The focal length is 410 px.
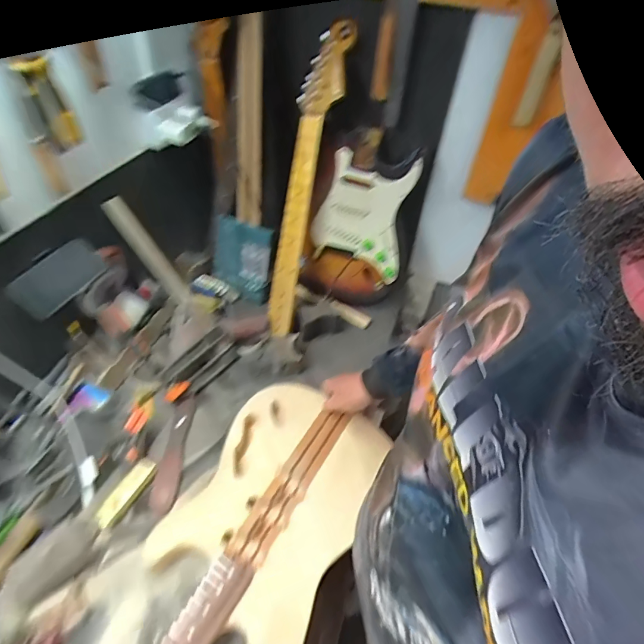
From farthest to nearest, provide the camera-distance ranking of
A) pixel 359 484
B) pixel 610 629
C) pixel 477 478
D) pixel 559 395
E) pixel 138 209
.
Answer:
pixel 138 209, pixel 359 484, pixel 477 478, pixel 559 395, pixel 610 629

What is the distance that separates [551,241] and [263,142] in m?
0.898

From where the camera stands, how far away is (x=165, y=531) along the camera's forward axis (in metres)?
0.622

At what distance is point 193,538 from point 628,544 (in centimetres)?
61.9

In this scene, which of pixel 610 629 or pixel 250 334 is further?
pixel 250 334

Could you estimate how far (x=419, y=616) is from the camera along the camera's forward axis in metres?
0.306

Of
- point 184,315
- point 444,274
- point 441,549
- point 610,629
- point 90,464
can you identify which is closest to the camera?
point 610,629

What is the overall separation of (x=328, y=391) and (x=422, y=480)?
45.8 cm

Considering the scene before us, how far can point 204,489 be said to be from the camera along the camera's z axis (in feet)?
2.240

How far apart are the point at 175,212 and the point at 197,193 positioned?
9.4 centimetres

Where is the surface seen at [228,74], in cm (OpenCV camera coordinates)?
(-20.8, -55.0, 90.4)

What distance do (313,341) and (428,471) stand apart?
62.5cm

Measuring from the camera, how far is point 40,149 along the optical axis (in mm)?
622

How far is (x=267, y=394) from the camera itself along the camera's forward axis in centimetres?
79.8

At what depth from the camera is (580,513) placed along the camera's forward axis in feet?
0.597

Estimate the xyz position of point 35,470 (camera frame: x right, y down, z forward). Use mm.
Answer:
(-443, 229, 630)

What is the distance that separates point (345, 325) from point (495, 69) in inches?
24.41

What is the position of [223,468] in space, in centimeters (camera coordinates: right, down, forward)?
(-17.1, 25.5, 70.8)

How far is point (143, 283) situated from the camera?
2.953 feet

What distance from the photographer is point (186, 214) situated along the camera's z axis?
3.813 feet

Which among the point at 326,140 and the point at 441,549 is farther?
the point at 326,140

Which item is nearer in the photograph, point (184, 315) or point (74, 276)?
point (74, 276)

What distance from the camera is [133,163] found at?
83.0cm
